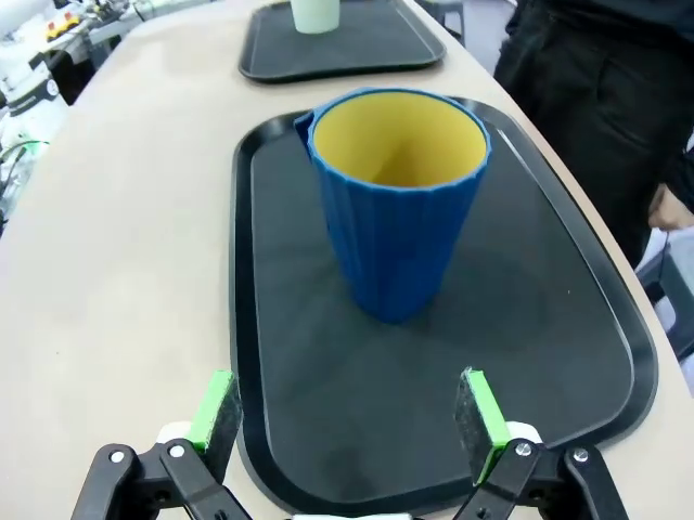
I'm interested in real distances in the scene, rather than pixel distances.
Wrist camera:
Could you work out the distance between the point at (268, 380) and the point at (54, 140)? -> 488 mm
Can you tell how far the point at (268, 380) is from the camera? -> 223 mm
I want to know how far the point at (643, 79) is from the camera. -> 299 mm
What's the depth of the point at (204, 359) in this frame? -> 237 mm
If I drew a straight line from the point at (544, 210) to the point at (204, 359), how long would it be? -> 277 mm
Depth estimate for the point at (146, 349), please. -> 241 mm
